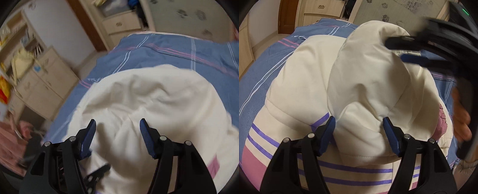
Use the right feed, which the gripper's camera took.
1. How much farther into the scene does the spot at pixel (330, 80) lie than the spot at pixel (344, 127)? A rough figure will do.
That's about 3 centimetres.
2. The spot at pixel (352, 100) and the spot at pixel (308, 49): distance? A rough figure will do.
Around 13 centimetres.
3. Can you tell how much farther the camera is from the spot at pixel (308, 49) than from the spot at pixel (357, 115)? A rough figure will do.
Roughly 4 centimetres.
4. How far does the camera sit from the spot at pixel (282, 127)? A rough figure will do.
I'd estimate 8 centimetres.
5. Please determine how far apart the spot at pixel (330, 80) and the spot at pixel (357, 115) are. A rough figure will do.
The distance is about 7 centimetres.
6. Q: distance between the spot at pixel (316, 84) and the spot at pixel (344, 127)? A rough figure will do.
It comes to 8 centimetres.
